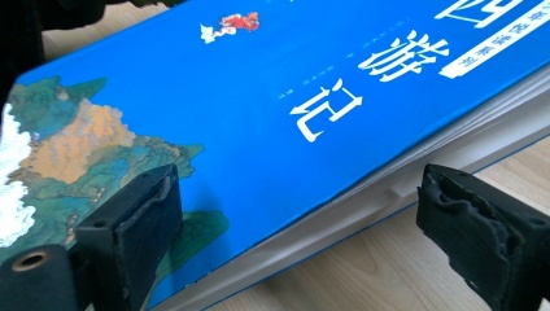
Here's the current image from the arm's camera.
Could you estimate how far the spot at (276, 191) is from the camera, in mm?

It's 111mm away.

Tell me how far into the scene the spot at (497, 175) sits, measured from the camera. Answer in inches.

Somewhere near 7.4in.

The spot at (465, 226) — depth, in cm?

Maybe 6.9cm.

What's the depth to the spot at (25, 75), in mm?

It's about 179mm away.

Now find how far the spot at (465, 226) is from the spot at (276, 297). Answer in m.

Close to 0.137m.

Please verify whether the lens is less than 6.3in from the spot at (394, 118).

Yes

